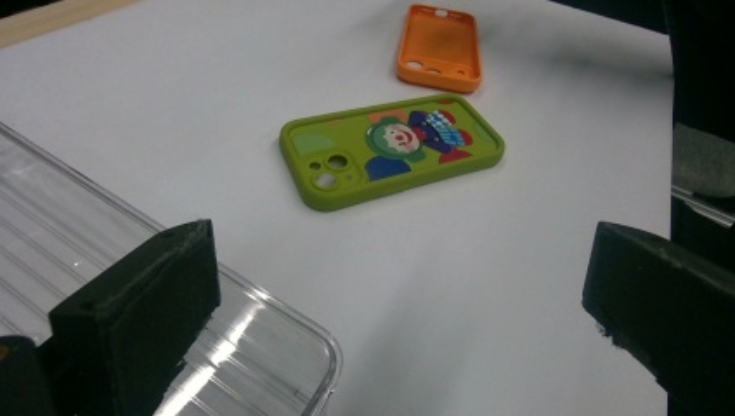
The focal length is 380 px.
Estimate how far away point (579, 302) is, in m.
0.210
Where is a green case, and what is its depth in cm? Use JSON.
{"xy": [363, 153], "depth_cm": 24.8}
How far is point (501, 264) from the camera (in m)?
0.219
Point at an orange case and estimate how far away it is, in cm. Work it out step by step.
Position in the image: (439, 65)
Opposite edges: (401, 41), (479, 55)
Size in the image = √((479 - 401)² + (55 - 41)²) = 79 px
Physical size ≈ 7.8 cm
Distance from the camera = focal length · physical size / size in the image = 380 · 7.8 / 79 = 37.5 cm
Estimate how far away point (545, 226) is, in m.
0.243
